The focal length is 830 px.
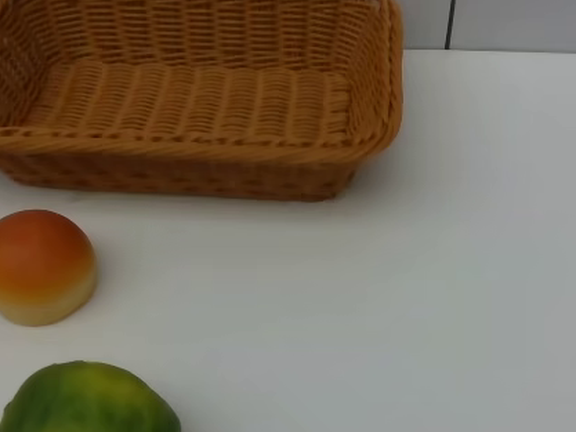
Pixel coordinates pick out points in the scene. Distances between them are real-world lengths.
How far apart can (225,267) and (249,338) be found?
0.196 feet

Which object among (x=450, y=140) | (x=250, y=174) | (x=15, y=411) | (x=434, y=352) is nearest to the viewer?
(x=15, y=411)

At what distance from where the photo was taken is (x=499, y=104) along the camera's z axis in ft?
2.089

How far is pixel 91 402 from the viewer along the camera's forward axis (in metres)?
0.377

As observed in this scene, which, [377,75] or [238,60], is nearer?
[377,75]

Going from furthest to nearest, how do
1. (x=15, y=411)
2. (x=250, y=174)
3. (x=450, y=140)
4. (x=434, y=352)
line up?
(x=450, y=140) > (x=250, y=174) > (x=434, y=352) > (x=15, y=411)

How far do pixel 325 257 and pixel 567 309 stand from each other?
14.5 cm

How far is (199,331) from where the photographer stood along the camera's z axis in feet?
1.565

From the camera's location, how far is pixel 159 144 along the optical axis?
493 millimetres

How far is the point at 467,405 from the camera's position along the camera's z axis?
43.6 cm

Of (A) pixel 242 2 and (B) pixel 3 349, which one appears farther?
(A) pixel 242 2

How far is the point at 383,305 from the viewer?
0.489 meters

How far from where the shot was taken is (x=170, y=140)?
49.4cm

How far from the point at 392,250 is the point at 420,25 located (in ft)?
0.769

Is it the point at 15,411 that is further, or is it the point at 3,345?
the point at 3,345

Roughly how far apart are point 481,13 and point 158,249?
1.063ft

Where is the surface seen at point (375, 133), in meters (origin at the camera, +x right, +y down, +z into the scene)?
(0.052, -0.049, 0.498)

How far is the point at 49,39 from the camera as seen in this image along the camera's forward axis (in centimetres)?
64.9

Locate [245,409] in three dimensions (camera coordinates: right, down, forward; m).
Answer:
(-0.023, 0.103, 0.437)

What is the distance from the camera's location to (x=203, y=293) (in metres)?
0.500

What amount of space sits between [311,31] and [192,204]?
0.575 feet

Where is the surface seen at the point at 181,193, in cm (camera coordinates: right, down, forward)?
(-7.2, -1.5, 56.2)

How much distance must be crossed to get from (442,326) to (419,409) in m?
0.060
